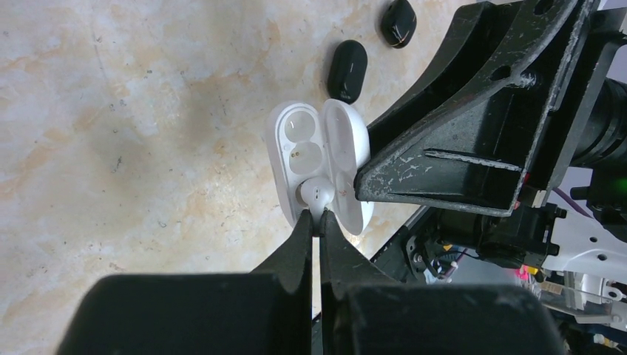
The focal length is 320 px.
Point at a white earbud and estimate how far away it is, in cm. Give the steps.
Position in the image: (316, 190)
Opposite edges: (308, 206), (334, 193)
Apparent size = √((334 − 308)² + (206 − 193)²) = 29 px
True size ≈ 1.3 cm
Distance from the camera = focal length × true size / apparent size = 320 × 1.3 / 29 = 14.3 cm
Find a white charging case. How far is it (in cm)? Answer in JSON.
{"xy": [319, 144], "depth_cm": 14.9}
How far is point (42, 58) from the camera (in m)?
0.181
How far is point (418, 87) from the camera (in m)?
0.169
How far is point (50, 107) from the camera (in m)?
0.185
